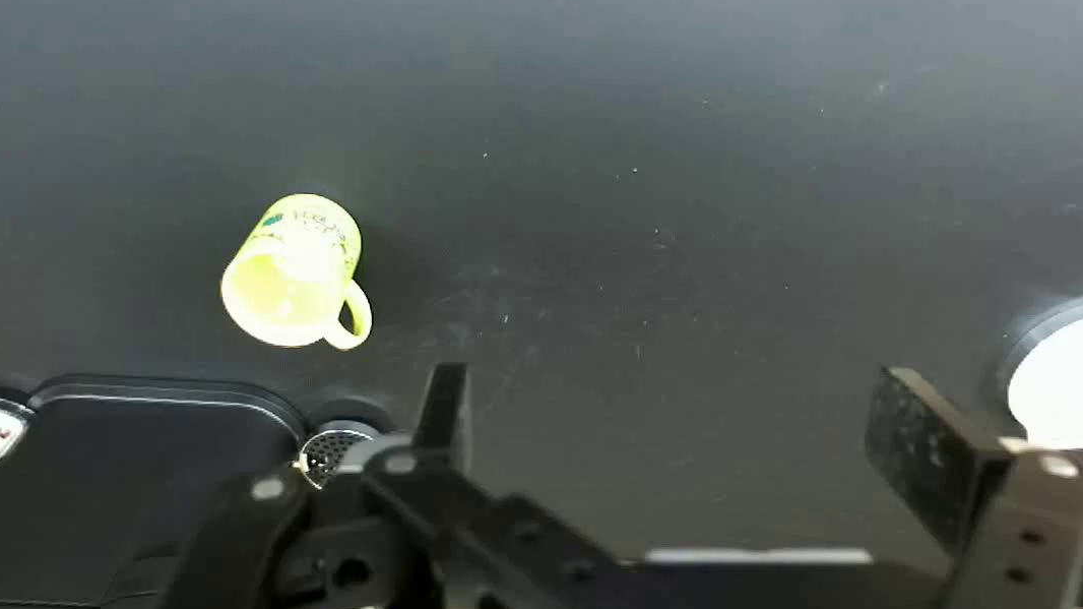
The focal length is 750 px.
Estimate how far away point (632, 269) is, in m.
0.657
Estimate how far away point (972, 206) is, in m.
0.624
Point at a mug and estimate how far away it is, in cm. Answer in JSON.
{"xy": [290, 286], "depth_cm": 61.6}
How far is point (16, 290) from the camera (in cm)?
66.4
